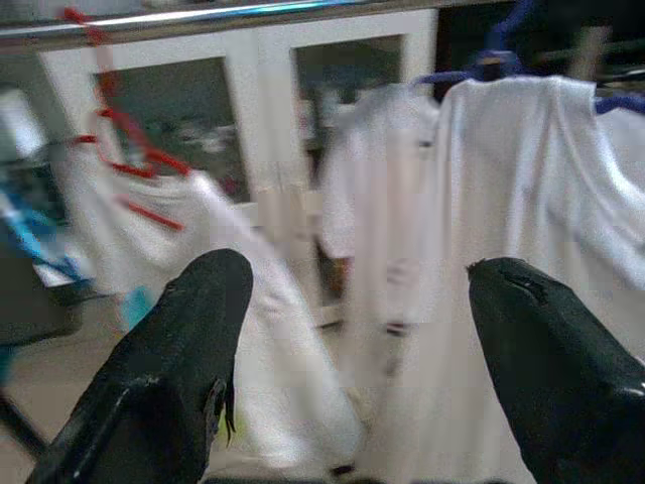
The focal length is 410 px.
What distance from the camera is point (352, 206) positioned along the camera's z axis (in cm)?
55.7

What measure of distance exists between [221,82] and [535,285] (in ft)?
2.628

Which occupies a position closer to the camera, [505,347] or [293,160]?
[505,347]

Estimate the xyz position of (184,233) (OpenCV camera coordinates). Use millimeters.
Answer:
(-133, -9, 384)

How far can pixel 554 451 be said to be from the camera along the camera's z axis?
0.228ft

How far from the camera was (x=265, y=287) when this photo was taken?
1.217 ft

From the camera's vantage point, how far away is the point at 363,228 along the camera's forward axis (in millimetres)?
569

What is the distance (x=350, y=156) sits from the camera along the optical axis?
1.713 feet

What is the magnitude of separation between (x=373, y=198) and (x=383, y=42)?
452mm

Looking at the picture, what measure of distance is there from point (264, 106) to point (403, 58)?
30.9cm

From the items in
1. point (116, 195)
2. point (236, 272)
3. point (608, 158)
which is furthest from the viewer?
point (116, 195)

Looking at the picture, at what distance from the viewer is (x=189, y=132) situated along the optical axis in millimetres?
890

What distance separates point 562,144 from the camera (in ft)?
0.956

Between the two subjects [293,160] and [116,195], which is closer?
[116,195]

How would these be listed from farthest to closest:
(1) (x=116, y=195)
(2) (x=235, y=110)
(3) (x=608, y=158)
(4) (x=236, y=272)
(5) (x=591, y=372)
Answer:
(2) (x=235, y=110) > (1) (x=116, y=195) > (3) (x=608, y=158) > (4) (x=236, y=272) > (5) (x=591, y=372)

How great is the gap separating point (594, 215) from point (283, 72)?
63.8 centimetres

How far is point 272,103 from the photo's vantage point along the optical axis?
804 millimetres

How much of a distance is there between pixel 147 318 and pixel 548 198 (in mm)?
313

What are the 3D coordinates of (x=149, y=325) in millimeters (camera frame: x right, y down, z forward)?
(-29, 14, 68)

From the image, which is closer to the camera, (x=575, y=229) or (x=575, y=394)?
(x=575, y=394)

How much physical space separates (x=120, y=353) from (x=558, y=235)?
0.325m

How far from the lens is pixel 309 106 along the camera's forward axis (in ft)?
3.046

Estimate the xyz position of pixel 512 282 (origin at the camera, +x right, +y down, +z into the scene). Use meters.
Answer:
(0.037, 0.008, 0.083)
